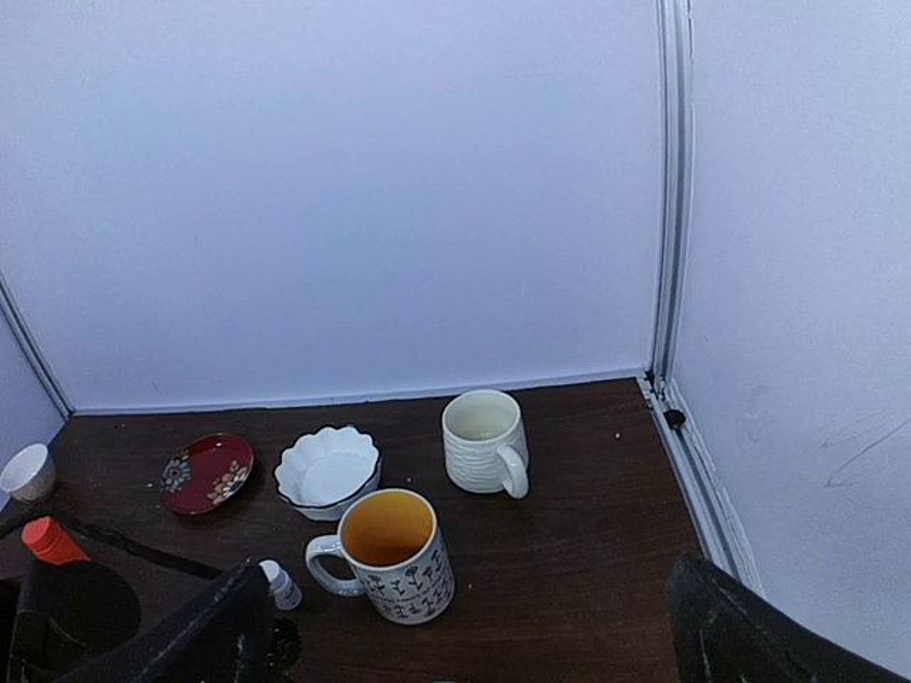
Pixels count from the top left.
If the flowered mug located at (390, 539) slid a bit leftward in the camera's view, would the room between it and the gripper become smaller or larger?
Larger

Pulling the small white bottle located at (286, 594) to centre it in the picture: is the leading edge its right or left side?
Right

